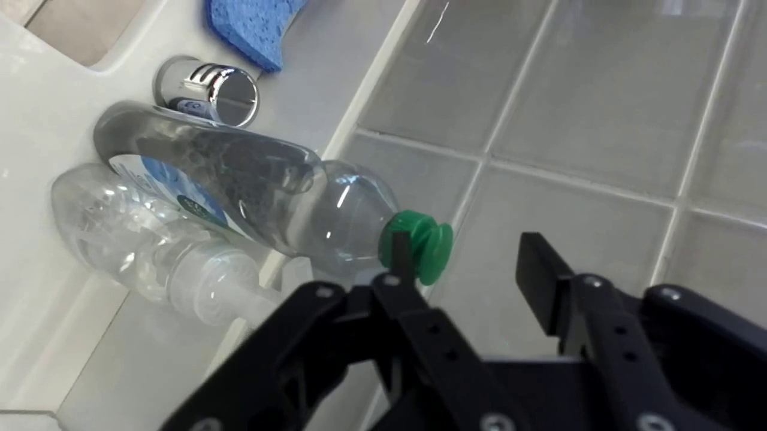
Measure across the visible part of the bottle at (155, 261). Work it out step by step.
Real size ≈ 4.7 cm
Endpoints: (138, 292), (182, 213)
Size in the image = √((182 - 138)² + (292 - 213)²) = 90 px
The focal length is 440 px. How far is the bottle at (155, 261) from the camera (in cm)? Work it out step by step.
Distance from the camera = focal length · real size / size in the image = 440 · 4.7 / 90 = 23.0 cm
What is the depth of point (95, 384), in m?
0.294
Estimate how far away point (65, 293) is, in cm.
28.1
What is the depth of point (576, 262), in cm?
22.4
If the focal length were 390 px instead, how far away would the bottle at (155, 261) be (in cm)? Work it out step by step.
Distance from the camera = focal length · real size / size in the image = 390 · 4.7 / 90 = 20.4 cm
